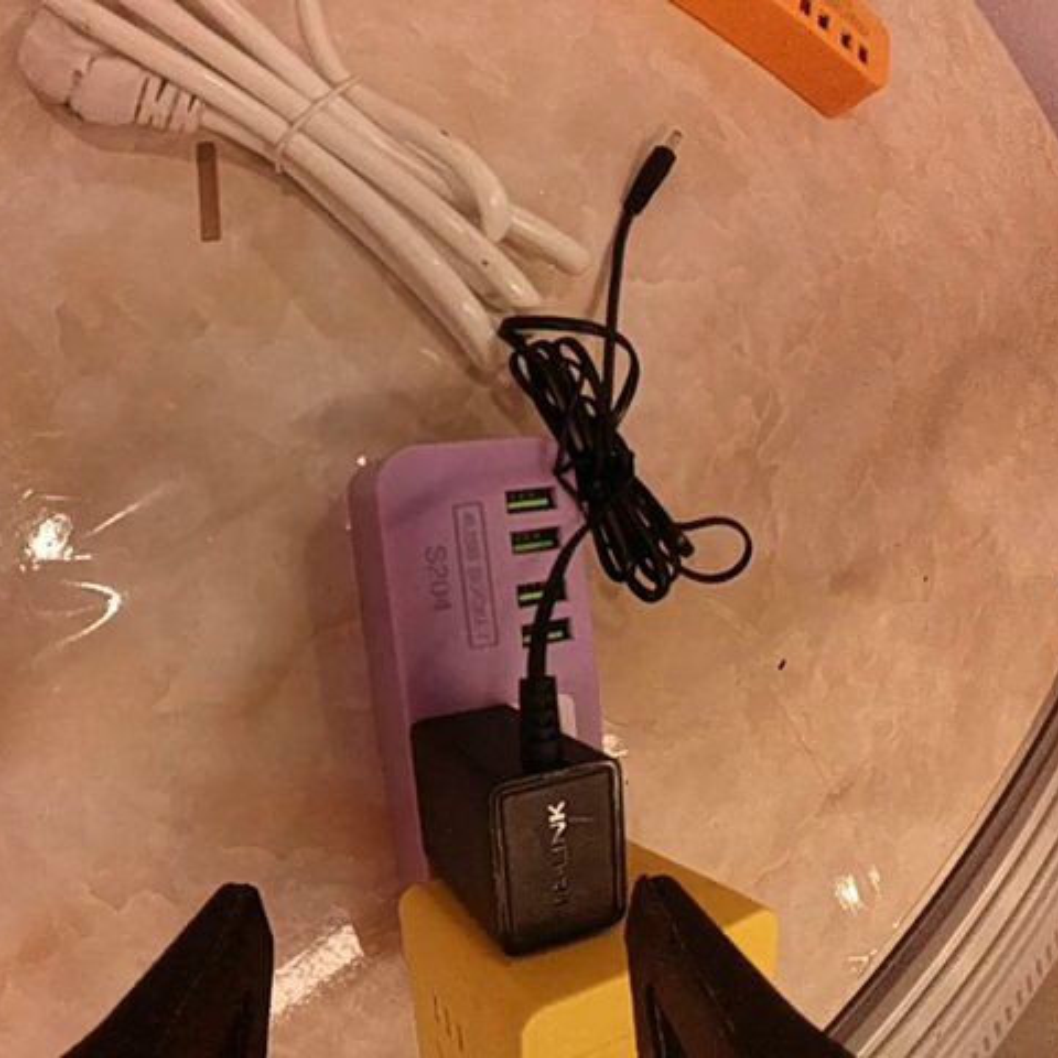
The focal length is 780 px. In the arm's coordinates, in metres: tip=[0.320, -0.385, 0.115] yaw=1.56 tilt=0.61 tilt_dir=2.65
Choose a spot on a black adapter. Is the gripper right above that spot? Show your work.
Black adapter: pixel (525, 847)
Where the gripper would land: (318, 758)
Offset right in the image ≈ 0.022 m
Offset up in the image ≈ -0.001 m
Image right, in the arm's axes = (cos(yaw), sin(yaw)) = (cos(1.56), sin(1.56)) = (0.011, 1.000)
Image up, in the arm's axes = (-sin(yaw), cos(yaw)) = (-1.000, 0.011)
Move = offset right × image right + offset up × image up = 0.022 × (0.011, 1.000) + (-0.001) × (-1.000, 0.011) = (0.001, 0.022) m
Goal = tip + move = (0.320, -0.385) + (0.001, 0.022) = (0.321, -0.363) m
Length of the move = √(0.001² + 0.022²) = 0.022 m
Lined up (within 0.02 m)? 0.022 ≥ 0.02, so no
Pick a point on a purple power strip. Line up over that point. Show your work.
Purple power strip: pixel (446, 611)
Where the gripper would land: (318, 758)
Offset right in the image ≈ 0.024 m
Offset up in the image ≈ 0.038 m
Image right, in the arm's axes = (cos(yaw), sin(yaw)) = (cos(1.56), sin(1.56)) = (0.011, 1.000)
Image up, in the arm's axes = (-sin(yaw), cos(yaw)) = (-1.000, 0.011)
Move = offset right × image right + offset up × image up = 0.024 × (0.011, 1.000) + 0.038 × (-1.000, 0.011) = (-0.038, 0.024) m
Goal = tip + move = (0.320, -0.385) + (-0.038, 0.024) = (0.282, -0.361) m
Length of the move = √((-0.038)² + 0.024²) = 0.045 m
Already lined up (within 0.02 m)? 0.045 ≥ 0.02, so no
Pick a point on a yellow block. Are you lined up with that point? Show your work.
Yellow block: pixel (486, 1003)
Where the gripper would land: (318, 758)
Offset right in the image ≈ 0.014 m
Offset up in the image ≈ -0.031 m
Image right, in the arm's axes = (cos(yaw), sin(yaw)) = (cos(1.56), sin(1.56)) = (0.011, 1.000)
Image up, in the arm's axes = (-sin(yaw), cos(yaw)) = (-1.000, 0.011)
Move = offset right × image right + offset up × image up = 0.014 × (0.011, 1.000) + (-0.031) × (-1.000, 0.011) = (0.031, 0.014) m
Goal = tip + move = (0.320, -0.385) + (0.031, 0.014) = (0.351, -0.371) m
Length of the move = √(0.031² + 0.014²) = 0.034 m
Lined up (within 0.02 m)? 0.034 ≥ 0.02, so no
